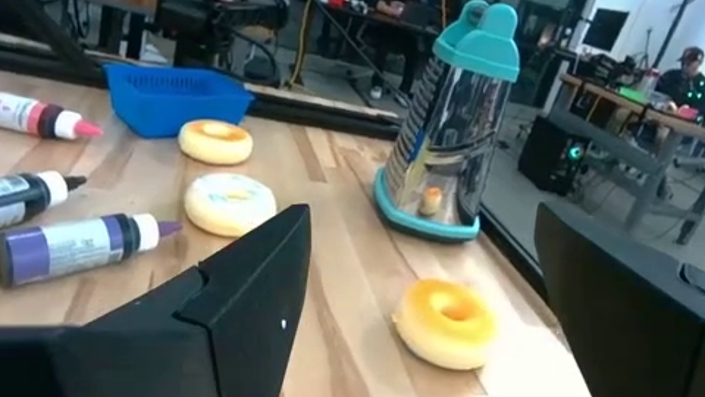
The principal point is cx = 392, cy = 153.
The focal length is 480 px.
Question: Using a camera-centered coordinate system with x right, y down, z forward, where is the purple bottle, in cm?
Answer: (-22.1, 6.6, 29.8)

